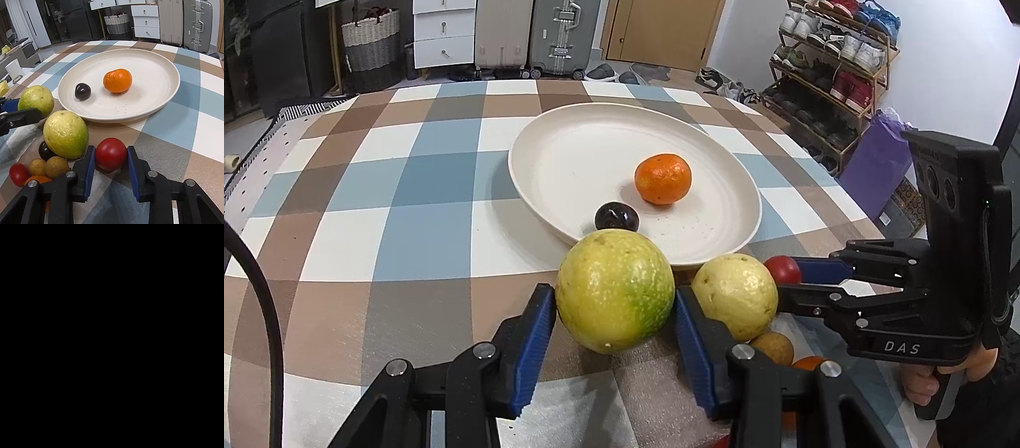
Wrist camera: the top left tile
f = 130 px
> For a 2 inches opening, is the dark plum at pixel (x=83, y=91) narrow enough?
Yes
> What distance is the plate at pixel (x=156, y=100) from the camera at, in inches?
About 6.5 inches.
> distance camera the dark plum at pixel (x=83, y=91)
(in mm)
The depth is 183 millimeters.
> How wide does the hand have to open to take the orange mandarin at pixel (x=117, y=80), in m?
0.042 meters
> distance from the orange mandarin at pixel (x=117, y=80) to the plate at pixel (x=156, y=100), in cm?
My estimate is 6.0 centimeters.
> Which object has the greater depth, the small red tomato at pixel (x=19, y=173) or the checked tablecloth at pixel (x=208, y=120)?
My answer is the checked tablecloth.
